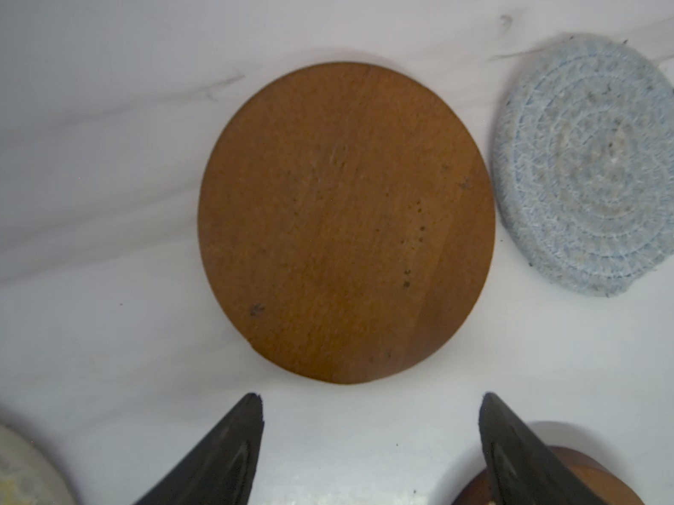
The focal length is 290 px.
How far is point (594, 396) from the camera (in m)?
0.130
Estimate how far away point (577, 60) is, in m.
0.122
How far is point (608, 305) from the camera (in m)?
0.132
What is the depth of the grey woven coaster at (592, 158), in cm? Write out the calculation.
Actual span: about 10.4 cm
Edges: (559, 283), (626, 46)
Apparent span = sqrt((626 - 559)^2 + (283 - 46)^2) = 246 px
Depth = focal length * actual span / apparent span = 290 * 10.4 / 246 = 12.3 cm
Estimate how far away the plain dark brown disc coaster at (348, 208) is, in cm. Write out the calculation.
Actual span: about 10.4 cm
Edges: (202, 259), (490, 185)
Apparent span = sqrt((490 - 202)^2 + (259 - 185)^2) = 297 px
Depth = focal length * actual span / apparent span = 290 * 10.4 / 297 = 10.2 cm
